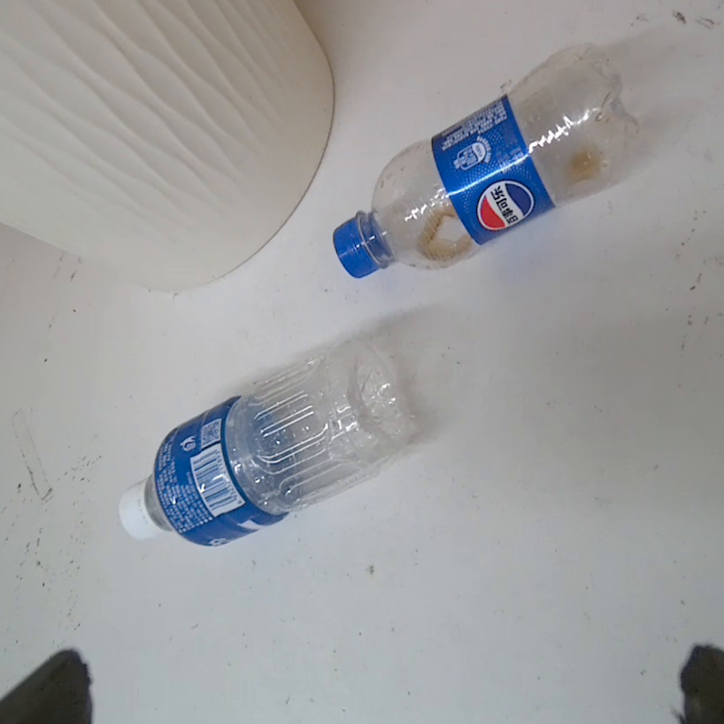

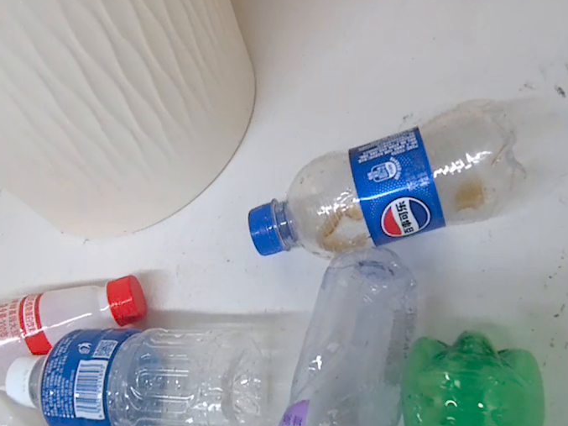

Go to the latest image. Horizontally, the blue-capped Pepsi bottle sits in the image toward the right.
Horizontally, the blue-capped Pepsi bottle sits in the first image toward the right.
